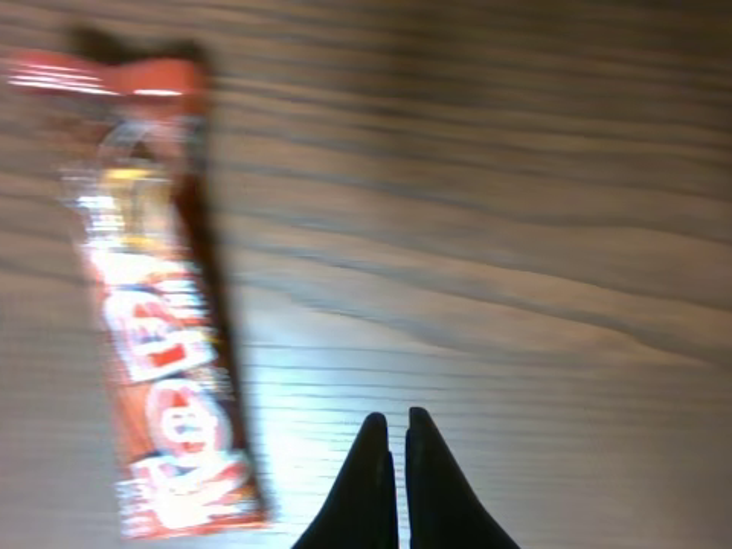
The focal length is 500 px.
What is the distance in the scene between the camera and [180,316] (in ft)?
0.59

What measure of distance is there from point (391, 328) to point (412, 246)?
3.2 cm

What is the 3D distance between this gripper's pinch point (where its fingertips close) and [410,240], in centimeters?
9.9

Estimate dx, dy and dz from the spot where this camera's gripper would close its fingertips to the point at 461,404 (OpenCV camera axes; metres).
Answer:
(0.034, 0.017, 0.098)

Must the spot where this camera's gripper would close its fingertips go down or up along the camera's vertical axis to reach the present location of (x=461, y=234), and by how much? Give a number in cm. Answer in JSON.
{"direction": "up", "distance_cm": 4.9}

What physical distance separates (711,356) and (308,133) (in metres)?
0.18

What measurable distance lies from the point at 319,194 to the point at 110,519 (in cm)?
15.6

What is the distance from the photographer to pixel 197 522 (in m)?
0.20

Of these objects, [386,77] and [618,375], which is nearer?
[386,77]

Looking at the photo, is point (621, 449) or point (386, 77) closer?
point (386, 77)

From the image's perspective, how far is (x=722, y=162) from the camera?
0.17 m

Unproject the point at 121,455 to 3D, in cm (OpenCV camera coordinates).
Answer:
(-9.6, 7.1, 19.7)

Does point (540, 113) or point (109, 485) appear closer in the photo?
point (540, 113)

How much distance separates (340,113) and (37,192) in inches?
4.36

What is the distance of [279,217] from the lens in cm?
17.9

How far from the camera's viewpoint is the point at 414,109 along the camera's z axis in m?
0.17

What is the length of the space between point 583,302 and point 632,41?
0.09 meters

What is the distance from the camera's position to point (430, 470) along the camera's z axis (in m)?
0.07

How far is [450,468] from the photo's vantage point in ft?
0.23

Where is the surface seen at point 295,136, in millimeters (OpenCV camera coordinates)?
(-25, -48, 174)

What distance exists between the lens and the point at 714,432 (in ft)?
0.64

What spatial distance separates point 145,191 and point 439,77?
11.0cm

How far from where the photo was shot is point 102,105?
17.2 cm

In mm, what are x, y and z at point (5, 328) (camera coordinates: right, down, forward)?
(-134, 20, 187)

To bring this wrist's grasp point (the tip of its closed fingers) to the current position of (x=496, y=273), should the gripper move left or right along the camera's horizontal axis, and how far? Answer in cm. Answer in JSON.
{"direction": "right", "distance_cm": 4.5}
